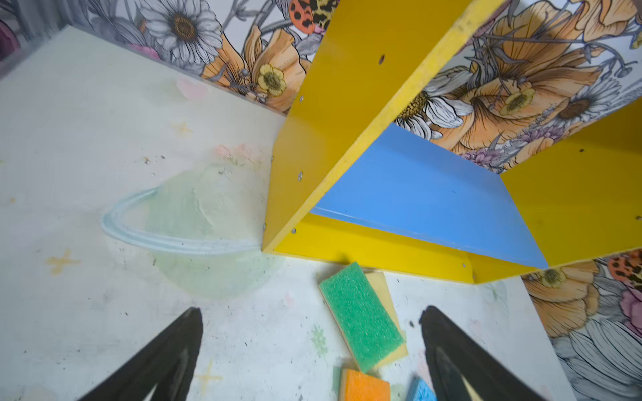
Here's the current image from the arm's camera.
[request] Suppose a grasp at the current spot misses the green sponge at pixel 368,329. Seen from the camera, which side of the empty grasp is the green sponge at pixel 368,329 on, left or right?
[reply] right
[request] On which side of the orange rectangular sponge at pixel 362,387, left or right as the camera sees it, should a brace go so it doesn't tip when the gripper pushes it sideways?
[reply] right
